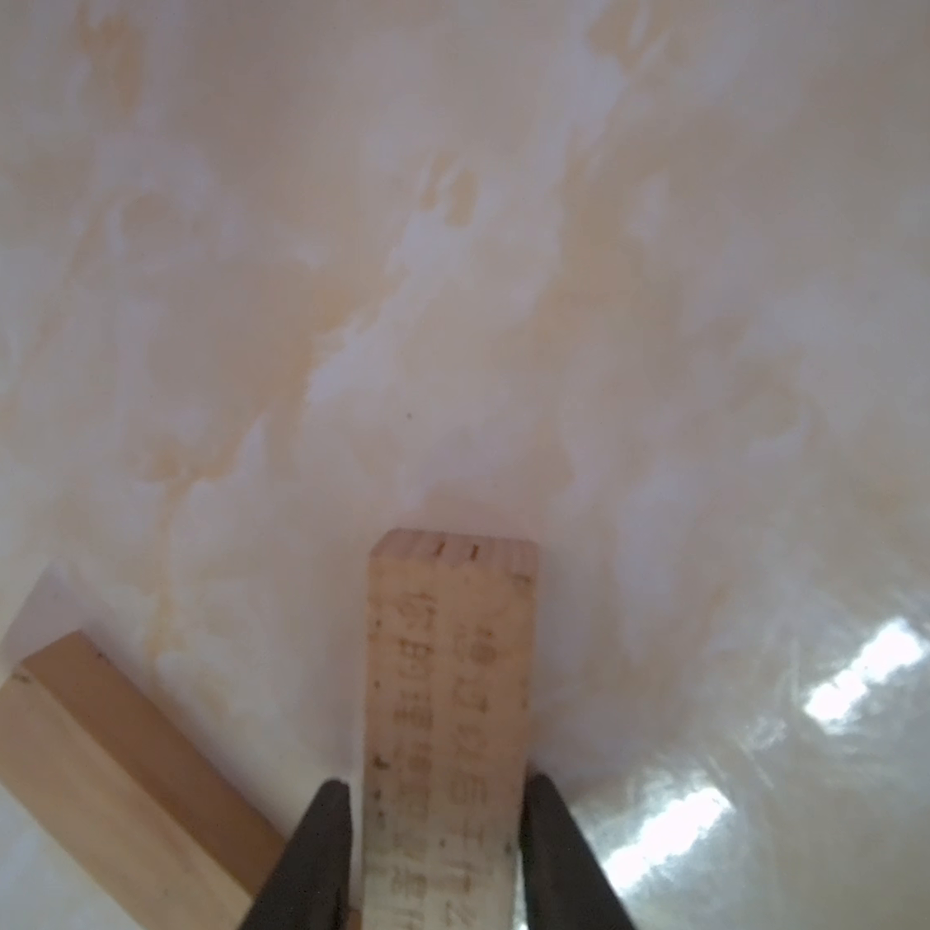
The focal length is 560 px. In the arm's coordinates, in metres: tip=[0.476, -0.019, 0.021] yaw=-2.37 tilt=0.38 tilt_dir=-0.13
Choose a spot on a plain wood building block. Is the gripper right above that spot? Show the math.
Plain wood building block: pixel (444, 668)
Spot straight below the gripper: (428, 812)
Offset right in the picture ≈ 0.004 m
Offset up in the picture ≈ 0.030 m
Picture right, in the arm's axes = (cos(yaw), sin(yaw)) = (cos(-2.37), sin(-2.37)) = (-0.717, -0.697)
Picture up, in the arm's axes = (-sin(yaw), cos(yaw)) = (0.697, -0.717)
Move = offset right × picture right + offset up × picture up = 0.004 × (-0.717, -0.697) + 0.030 × (0.697, -0.717) = (0.018, -0.024) m
New position = tip + move = (0.476, -0.019) + (0.018, -0.024) = (0.494, -0.043) m
Length of the move = √(0.018² + (-0.024)²) = 0.030 m
Lined up (within 0.02 m)? 0.030 ≥ 0.02, so no
